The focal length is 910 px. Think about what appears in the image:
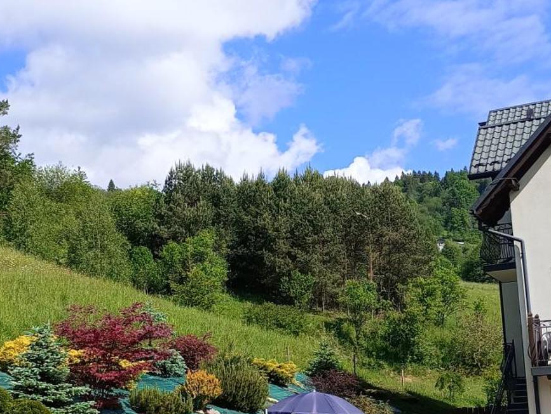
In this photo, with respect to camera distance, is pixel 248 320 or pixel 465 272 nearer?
pixel 248 320

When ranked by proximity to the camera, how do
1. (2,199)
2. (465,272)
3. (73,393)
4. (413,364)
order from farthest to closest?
(465,272)
(2,199)
(413,364)
(73,393)

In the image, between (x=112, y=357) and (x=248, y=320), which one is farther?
(x=248, y=320)

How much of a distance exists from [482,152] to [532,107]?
2.11 metres

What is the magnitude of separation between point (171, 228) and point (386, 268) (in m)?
13.0

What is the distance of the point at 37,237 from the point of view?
39078mm

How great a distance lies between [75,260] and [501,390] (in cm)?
2063

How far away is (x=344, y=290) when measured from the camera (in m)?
46.4

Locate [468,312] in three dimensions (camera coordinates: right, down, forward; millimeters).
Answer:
(8915, 4906, 42465)

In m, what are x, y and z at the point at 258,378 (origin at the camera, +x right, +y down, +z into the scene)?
(-0.45, 4.42, 23.23)

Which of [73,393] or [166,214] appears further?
[166,214]

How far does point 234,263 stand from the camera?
53.5 m

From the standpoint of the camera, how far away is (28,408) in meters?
15.1

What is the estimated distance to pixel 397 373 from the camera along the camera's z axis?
3515cm

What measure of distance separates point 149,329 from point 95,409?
101 inches

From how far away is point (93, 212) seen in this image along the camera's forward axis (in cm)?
4310

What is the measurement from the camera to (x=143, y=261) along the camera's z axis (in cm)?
4706

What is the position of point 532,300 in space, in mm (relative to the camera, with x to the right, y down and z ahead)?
(5883, 2156, 21131)

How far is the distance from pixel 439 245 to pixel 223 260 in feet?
107

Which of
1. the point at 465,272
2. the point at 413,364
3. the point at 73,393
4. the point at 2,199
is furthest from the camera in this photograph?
the point at 465,272

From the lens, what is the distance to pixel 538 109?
25929mm

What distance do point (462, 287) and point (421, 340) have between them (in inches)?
722

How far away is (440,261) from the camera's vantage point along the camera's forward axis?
52.2 meters
